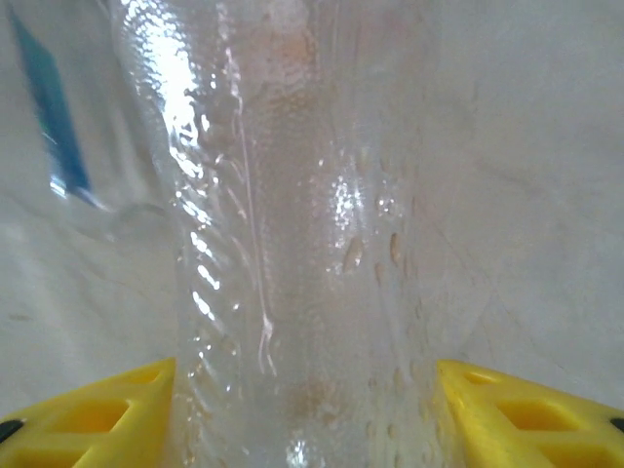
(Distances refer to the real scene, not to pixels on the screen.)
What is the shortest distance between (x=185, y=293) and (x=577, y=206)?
0.766 ft

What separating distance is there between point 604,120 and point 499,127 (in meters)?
0.07

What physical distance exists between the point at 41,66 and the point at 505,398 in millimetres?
262

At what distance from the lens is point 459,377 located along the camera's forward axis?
78 millimetres

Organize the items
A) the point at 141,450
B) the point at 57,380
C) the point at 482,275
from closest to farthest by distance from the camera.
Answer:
the point at 141,450, the point at 57,380, the point at 482,275

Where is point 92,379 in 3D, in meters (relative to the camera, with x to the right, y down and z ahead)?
(-0.109, 0.073, 0.193)

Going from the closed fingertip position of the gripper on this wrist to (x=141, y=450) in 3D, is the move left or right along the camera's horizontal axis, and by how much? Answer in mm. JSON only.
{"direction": "left", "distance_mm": 29}

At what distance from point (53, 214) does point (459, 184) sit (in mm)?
226

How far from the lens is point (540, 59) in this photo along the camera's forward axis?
0.786 feet

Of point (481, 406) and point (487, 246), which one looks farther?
point (487, 246)

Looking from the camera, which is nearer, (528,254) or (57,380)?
(57,380)

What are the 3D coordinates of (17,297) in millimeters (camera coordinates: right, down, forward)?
(-149, 32, 194)

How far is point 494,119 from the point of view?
0.23 metres

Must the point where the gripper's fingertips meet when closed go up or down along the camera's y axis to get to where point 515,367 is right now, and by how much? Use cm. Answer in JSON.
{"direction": "down", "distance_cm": 3.9}

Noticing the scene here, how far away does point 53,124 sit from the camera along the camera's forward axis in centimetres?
20.7

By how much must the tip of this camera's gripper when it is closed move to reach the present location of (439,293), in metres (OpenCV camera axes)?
(0.072, -0.002, 0.122)

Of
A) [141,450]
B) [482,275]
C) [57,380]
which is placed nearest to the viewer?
[141,450]

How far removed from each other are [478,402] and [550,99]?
23.6cm

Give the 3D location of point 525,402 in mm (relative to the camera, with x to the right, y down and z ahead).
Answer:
(40, 30, 69)

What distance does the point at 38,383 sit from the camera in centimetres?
19.0

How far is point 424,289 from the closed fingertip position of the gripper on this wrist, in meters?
0.14

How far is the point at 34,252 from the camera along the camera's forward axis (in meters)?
0.20

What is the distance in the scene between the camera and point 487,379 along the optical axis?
3.06 inches

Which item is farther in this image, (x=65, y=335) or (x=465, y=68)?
(x=465, y=68)

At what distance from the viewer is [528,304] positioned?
219 millimetres

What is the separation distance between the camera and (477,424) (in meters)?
0.07

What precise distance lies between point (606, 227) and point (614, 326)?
0.191ft
